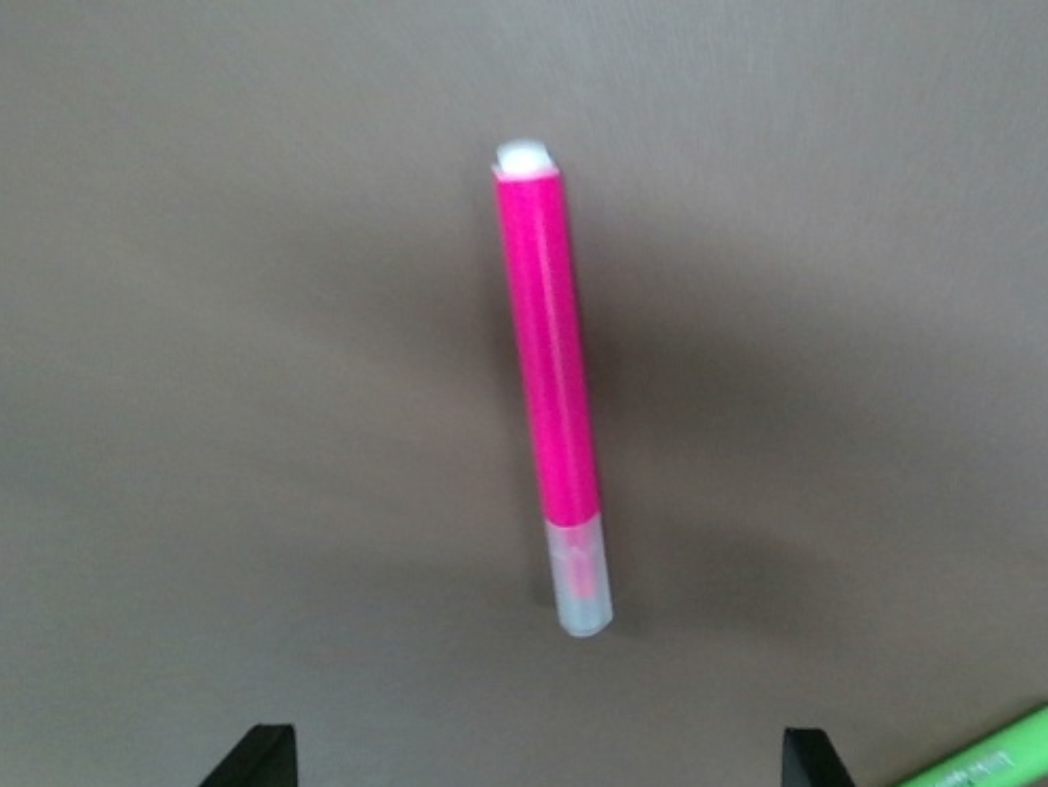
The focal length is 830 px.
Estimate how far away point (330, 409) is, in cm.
21.9
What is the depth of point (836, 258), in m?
0.201
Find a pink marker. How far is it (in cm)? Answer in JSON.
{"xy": [528, 175], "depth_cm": 19.0}
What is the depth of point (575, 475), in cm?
21.6
